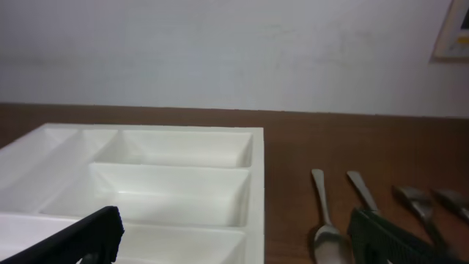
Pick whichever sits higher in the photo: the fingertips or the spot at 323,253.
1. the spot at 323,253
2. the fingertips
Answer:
2
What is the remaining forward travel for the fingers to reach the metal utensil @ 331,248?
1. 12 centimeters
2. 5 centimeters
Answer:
1
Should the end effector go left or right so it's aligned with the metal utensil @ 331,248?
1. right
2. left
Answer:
1
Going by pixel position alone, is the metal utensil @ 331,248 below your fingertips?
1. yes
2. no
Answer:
1
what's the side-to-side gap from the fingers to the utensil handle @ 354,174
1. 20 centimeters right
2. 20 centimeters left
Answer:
1
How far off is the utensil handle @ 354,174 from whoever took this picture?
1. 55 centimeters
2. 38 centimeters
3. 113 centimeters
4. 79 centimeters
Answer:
2
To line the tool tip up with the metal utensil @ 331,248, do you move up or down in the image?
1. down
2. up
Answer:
1
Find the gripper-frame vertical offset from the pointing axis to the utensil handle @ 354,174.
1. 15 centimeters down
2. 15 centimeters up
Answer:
1
